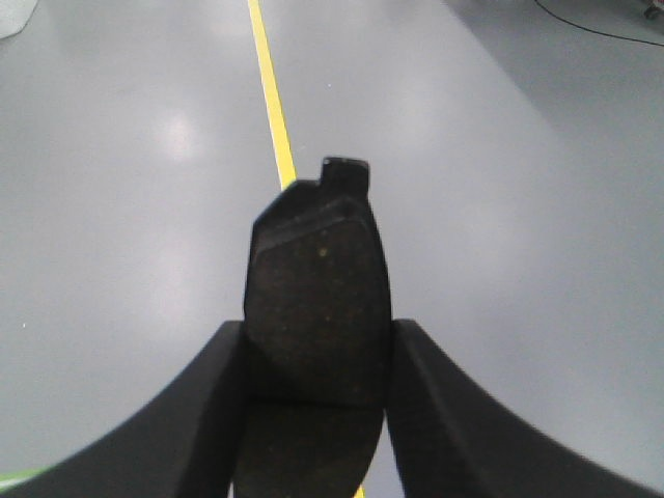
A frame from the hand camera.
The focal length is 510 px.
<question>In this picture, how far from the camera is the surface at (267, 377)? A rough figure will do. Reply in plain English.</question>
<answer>Measured from the camera, the surface at (267, 377) is 13cm away.</answer>
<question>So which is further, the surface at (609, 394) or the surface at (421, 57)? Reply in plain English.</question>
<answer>Of the surface at (609, 394) and the surface at (421, 57), the camera is farther from the surface at (421, 57).</answer>
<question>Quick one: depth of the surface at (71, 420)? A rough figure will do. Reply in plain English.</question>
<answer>The camera sees the surface at (71, 420) at a depth of 113cm.</answer>
